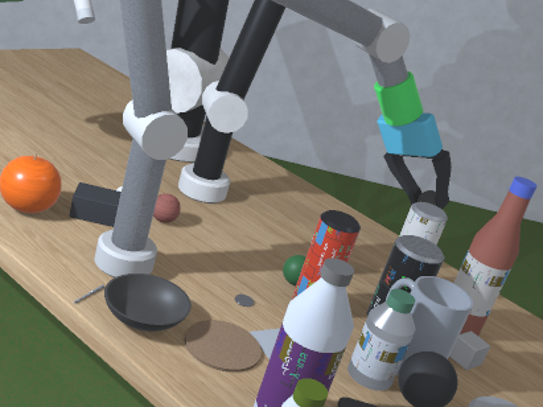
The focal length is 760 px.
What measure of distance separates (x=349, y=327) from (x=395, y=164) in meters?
0.521

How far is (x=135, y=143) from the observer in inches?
35.28

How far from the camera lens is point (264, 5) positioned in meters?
1.101

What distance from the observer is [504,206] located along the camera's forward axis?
99.9 centimetres

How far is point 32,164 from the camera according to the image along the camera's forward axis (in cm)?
100.1

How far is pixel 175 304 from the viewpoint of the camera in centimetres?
91.2

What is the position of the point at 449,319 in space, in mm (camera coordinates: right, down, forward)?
(207, 134, 890)

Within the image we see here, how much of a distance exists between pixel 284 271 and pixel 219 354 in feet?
0.692

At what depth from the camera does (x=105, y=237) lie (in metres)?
0.962

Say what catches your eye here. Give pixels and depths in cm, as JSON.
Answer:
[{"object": "ball", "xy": [167, 208], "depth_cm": 108.9}, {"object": "bottle", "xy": [493, 254], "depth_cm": 100.2}, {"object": "box", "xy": [95, 204], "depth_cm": 104.5}]

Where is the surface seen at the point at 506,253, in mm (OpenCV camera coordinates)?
(306, 65, 1001)

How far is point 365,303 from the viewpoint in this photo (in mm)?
1069

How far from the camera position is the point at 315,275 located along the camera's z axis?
0.976 m

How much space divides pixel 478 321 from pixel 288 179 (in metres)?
0.477

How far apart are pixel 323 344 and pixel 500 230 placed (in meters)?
0.383
